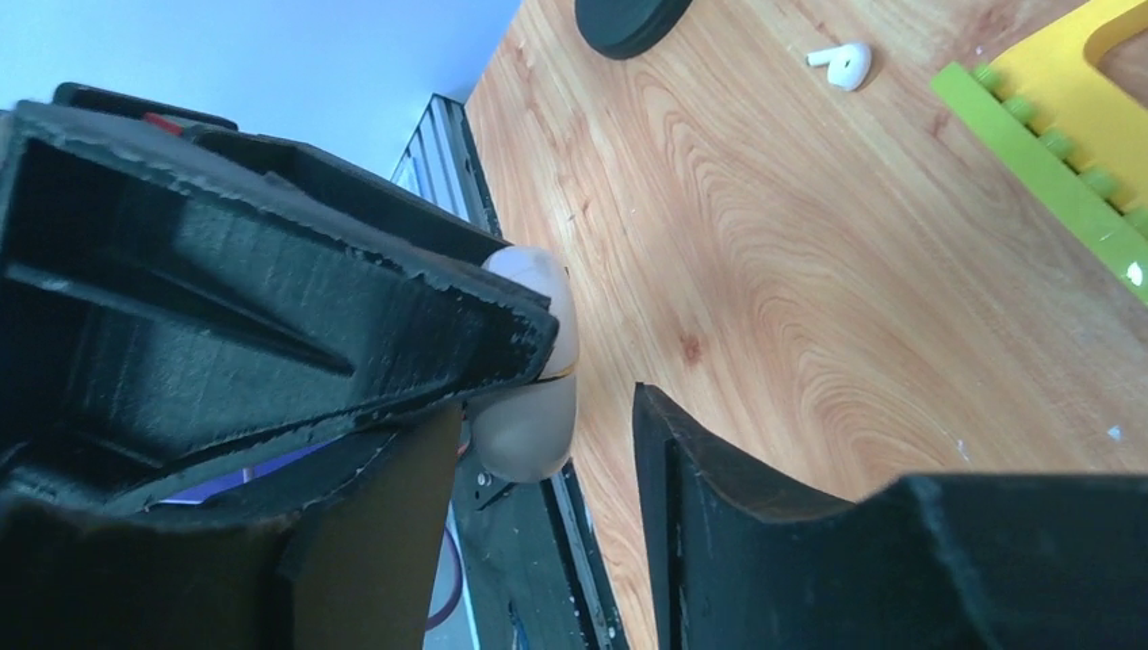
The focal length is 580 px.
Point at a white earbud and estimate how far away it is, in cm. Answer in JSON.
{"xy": [846, 57], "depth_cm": 23.2}
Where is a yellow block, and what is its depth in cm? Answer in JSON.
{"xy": [1049, 75], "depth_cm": 17.4}
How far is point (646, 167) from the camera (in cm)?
33.6
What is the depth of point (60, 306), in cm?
9.1
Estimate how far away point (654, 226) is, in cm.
32.6
